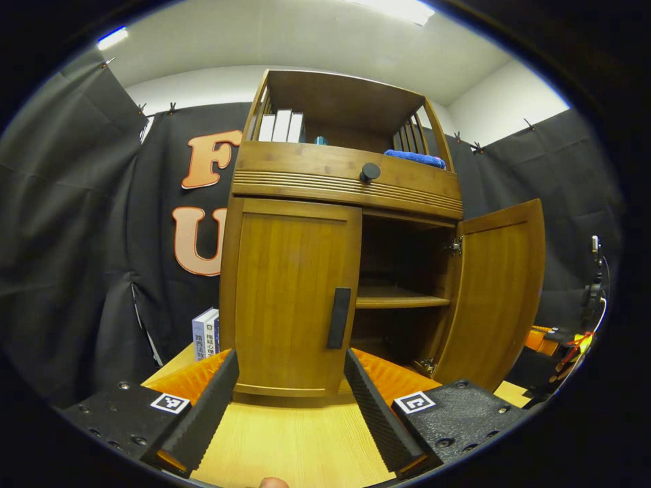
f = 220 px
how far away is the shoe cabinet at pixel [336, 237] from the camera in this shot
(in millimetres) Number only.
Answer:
429
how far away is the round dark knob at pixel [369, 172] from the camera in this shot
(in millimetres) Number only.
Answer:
404
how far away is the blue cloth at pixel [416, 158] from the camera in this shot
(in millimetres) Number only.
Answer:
499
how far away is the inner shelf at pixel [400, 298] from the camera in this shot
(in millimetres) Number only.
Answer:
505
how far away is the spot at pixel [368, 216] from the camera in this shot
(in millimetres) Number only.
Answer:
463
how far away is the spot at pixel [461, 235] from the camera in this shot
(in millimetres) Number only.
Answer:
462
